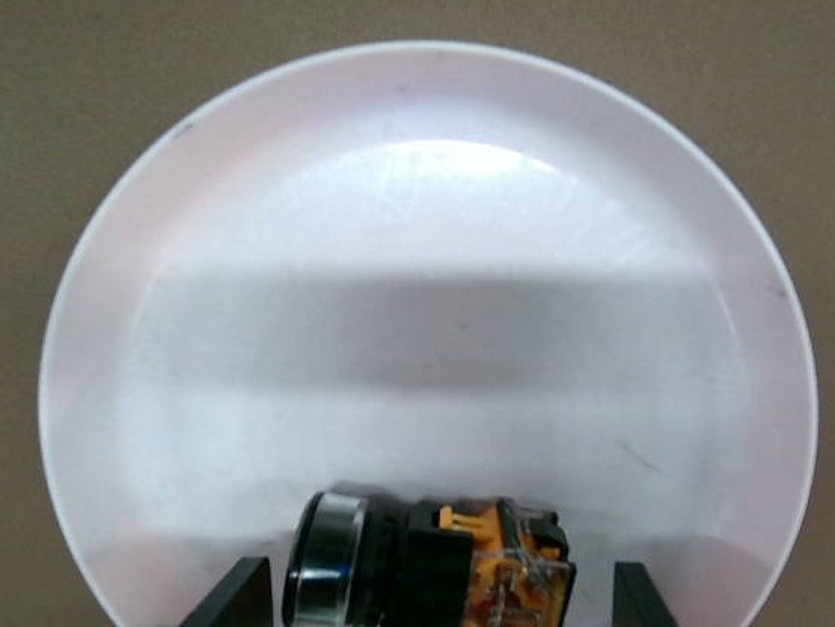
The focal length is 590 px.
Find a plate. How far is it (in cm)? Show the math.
Location: (416, 270)
Opposite edges: (39, 382), (814, 382)
Span in the image = 814 - 39 = 775 px
Physical span: about 17.9 cm
Distance from the camera = focal length * physical span / span in the image = 590 * 17.9 / 775 = 13.6 cm
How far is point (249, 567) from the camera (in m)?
0.142
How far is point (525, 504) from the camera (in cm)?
16.2
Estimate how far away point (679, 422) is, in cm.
15.6
